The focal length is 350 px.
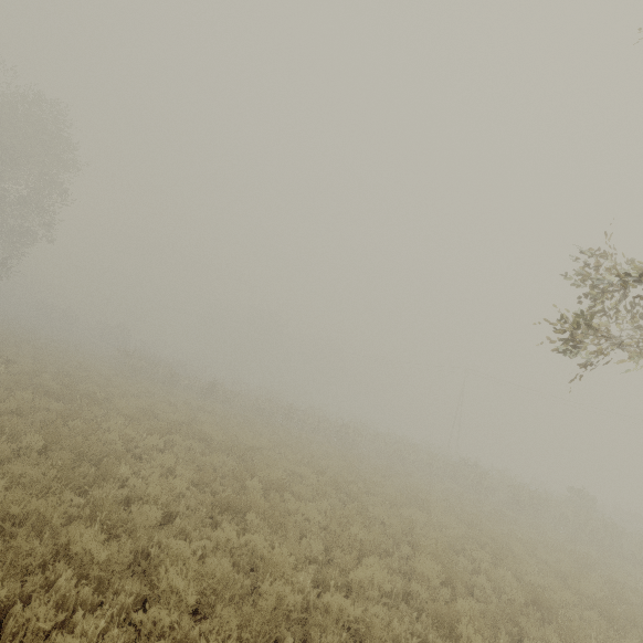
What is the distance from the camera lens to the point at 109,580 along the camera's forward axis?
4.85 meters

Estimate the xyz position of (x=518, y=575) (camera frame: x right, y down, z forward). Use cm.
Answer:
(556, 714, 987)

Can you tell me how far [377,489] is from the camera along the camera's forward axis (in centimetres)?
1417

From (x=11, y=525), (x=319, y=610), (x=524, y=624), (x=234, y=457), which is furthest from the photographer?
(x=234, y=457)

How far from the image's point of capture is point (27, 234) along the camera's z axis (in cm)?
2999

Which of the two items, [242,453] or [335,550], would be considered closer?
[335,550]

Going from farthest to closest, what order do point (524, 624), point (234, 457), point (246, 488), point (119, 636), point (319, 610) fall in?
1. point (234, 457)
2. point (246, 488)
3. point (524, 624)
4. point (319, 610)
5. point (119, 636)

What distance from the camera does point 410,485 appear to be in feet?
55.1

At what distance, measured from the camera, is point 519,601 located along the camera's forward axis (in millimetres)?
7796

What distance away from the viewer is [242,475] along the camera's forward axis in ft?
33.4

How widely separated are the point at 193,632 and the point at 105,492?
12.8ft

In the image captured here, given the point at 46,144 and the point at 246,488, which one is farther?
the point at 46,144

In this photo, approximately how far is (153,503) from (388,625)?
4.47m

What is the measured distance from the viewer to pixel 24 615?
3.76 metres

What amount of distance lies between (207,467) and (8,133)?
28502 mm

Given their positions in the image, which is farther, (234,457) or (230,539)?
(234,457)

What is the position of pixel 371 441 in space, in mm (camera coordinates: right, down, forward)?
(3995, 9441, 27794)

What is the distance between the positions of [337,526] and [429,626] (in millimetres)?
3039

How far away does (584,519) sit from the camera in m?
18.1

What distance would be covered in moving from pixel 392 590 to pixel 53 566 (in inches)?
225
